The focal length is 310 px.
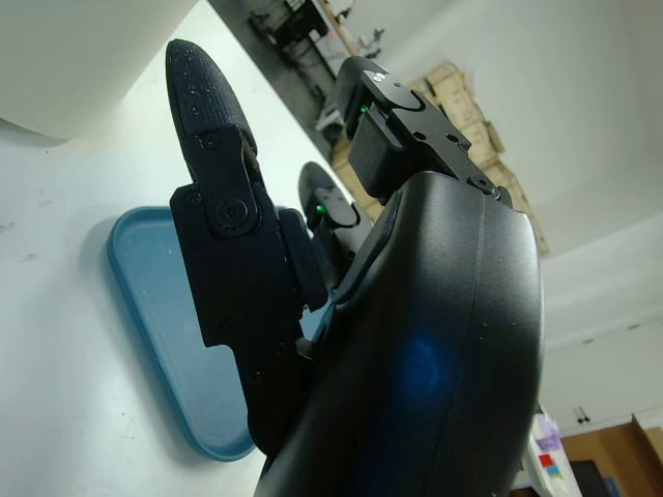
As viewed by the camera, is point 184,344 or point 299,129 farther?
point 299,129

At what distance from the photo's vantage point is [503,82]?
3117mm

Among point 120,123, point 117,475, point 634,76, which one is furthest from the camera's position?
point 634,76

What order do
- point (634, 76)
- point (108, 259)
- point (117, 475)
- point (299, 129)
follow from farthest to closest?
1. point (634, 76)
2. point (299, 129)
3. point (108, 259)
4. point (117, 475)

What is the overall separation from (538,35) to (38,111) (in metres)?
3.949

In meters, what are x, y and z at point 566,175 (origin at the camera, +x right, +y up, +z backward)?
(2.634, 0.725, -3.304)

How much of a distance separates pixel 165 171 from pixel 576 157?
412.5cm

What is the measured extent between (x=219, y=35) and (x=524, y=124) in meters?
3.639

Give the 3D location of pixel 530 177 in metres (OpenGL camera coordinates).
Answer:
(2.308, 0.719, -3.394)

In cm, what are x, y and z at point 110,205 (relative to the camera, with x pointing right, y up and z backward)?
(-13.5, 2.4, -19.9)

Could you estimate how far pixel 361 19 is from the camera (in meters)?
3.591

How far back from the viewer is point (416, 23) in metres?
3.360

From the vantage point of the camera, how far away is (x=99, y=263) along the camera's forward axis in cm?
17.7

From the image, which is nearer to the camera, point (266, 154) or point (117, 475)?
point (117, 475)

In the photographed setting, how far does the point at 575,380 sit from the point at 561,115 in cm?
263.1

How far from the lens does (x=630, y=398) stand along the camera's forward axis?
265.6cm

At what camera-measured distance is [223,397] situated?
0.638 feet

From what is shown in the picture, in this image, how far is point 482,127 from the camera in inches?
121.33

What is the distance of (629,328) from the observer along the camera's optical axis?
3091 mm

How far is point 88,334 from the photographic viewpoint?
15.5 centimetres

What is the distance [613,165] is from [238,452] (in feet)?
14.260

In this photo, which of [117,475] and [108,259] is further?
[108,259]

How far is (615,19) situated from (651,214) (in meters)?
1.798
